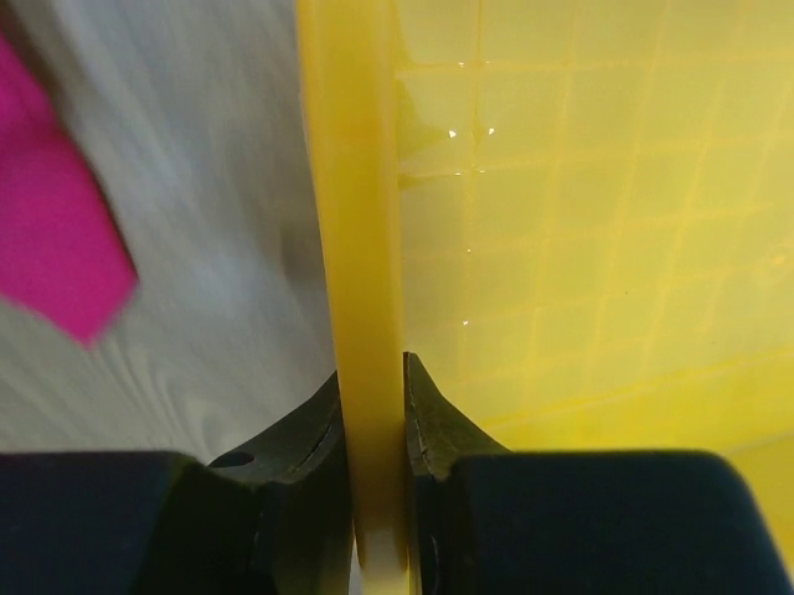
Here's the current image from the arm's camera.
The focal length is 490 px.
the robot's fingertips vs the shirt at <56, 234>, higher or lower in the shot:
Lower
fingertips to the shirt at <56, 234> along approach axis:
2.3 cm
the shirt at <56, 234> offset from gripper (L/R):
Left: 9.3 cm
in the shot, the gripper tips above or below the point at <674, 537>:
Above
